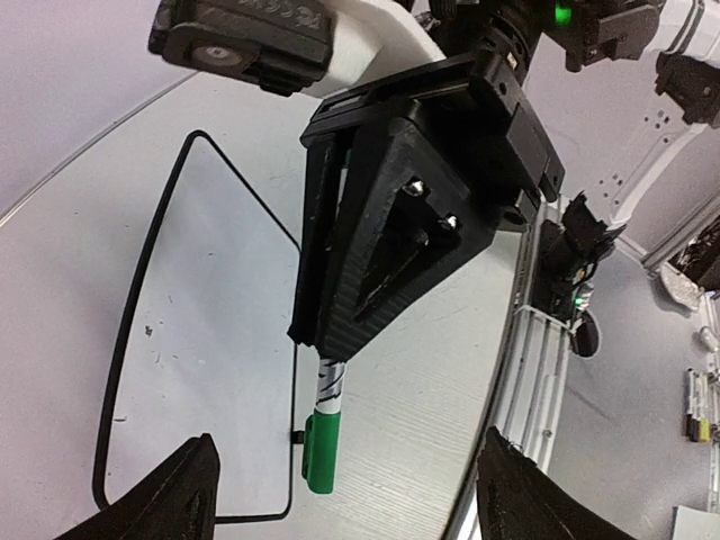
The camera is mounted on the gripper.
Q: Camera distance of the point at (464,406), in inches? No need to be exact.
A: 17 inches.
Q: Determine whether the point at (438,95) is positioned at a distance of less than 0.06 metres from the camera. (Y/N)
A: N.
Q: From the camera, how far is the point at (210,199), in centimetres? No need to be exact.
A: 30 centimetres.
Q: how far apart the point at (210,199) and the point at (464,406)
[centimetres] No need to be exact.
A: 36 centimetres.
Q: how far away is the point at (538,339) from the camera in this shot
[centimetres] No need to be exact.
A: 48 centimetres.
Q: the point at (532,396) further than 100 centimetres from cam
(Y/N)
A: N.
